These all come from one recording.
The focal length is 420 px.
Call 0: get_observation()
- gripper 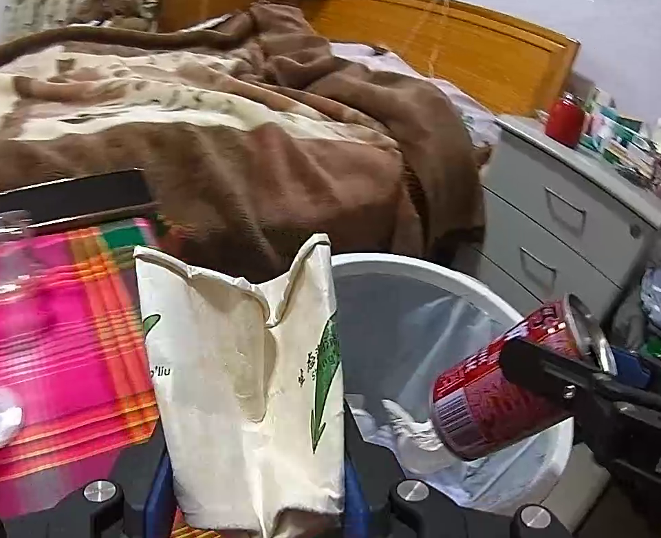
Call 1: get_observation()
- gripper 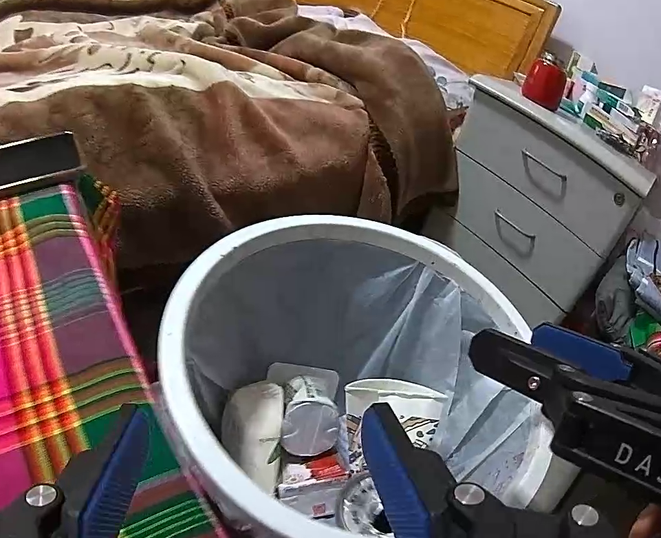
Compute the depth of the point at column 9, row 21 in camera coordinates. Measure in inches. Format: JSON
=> {"result_in": 34.3}
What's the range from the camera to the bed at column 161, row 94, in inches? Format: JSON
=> {"result_in": 21.4}
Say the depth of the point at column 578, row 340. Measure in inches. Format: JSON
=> {"result_in": 7.3}
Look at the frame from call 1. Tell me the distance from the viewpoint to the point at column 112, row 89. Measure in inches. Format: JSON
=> {"result_in": 19.8}
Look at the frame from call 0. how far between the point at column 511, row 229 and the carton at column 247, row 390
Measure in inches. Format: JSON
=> {"result_in": 33.4}
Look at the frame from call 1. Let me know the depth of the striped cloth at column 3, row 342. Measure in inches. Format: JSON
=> {"result_in": 6.6}
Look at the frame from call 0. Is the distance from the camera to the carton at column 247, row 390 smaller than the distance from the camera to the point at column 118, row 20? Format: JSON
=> {"result": true}
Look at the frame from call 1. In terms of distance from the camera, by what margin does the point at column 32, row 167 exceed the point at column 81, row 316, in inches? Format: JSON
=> {"result_in": 3.1}
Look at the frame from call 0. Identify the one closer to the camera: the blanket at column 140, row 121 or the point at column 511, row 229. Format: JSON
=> {"result": "blanket at column 140, row 121"}
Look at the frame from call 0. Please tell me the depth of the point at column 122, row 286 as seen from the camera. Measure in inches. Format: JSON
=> {"result_in": 10.6}
